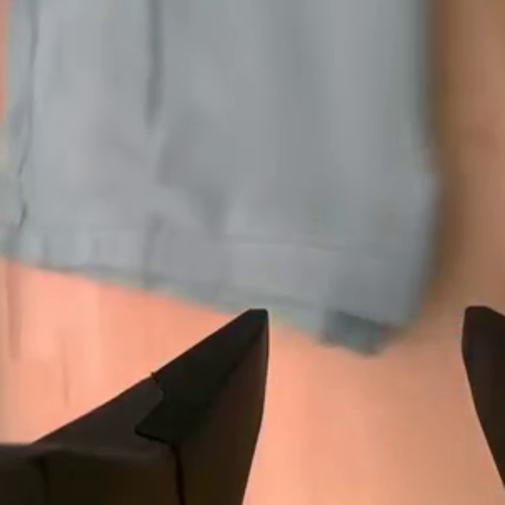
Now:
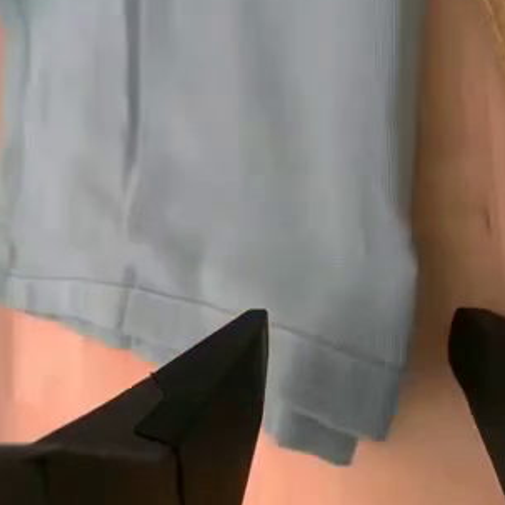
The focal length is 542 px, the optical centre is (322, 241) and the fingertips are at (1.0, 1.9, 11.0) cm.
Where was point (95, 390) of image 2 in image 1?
[112, 340]
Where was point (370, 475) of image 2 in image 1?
[392, 367]
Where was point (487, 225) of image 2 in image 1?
[496, 148]
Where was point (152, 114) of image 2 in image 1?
[175, 66]
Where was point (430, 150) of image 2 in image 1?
[447, 89]
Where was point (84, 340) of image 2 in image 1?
[100, 290]
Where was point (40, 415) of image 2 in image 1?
[52, 370]
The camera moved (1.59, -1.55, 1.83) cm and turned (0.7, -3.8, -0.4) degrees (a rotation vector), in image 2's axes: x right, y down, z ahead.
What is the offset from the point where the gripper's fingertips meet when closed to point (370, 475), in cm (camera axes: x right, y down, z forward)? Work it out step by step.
In image 1: (392, 367)
Lens distortion: small
Without the rotation = (392, 367) rotated by (-0.7, 3.8, 0.4) degrees = (428, 376)
Disparity in y = 376 - 475 = -99 px
Pixels from centre = 376 - 241 = 135 px
Depth = (focal length × move down - pixels from centre × move ahead) / disparity = (542 × (-1.55) - 135 × 1.83) / (-99) = (-840.1 - 247.05) / (-99) = -1087.15 / (-99) = 11.0 cm
Right of the camera = (x - centre x) × depth / focal length = (370 - 322) × 11.0 / 542 = 1.0 cm
Down from the camera = (y - centre y) × depth / focal length = (475 - 241) × 11.0 / 542 = 4.7 cm
Offset = (right, down, depth) - fingertips = (1.0, 4.7, 11.0) - (1.0, 1.9, 11.0) = (0.0, 2.8, 0.0) cm
Is that point where the fingertips would close? no
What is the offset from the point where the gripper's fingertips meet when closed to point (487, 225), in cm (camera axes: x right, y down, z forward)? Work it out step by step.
In image 1: (496, 148)
Lens distortion: small
Without the rotation = (496, 148) rotated by (-0.7, 3.8, 0.4) degrees = (537, 154)
Disparity in y = 154 - 225 = -71 px
Pixels from centre = 154 - 241 = -87 px
Depth = (focal length × move down - pixels from centre × move ahead) / disparity = (542 × (-1.55) - (-87) × 1.83) / (-71) = (-840.1 - (-159.21)) / (-71) = -680.89 / (-71) = 9.6 cm
Right of the camera = (x - centre x) × depth / focal length = (487 - 322) × 9.6 / 542 = 2.9 cm
Down from the camera = (y - centre y) × depth / focal length = (225 - 241) × 9.6 / 542 = -0.3 cm
Offset = (right, down, depth) - fingertips = (2.9, -0.3, 9.6) - (1.0, 1.9, 11.0) = (1.9, -2.2, -1.4) cm
Is that point where the fingertips would close? no
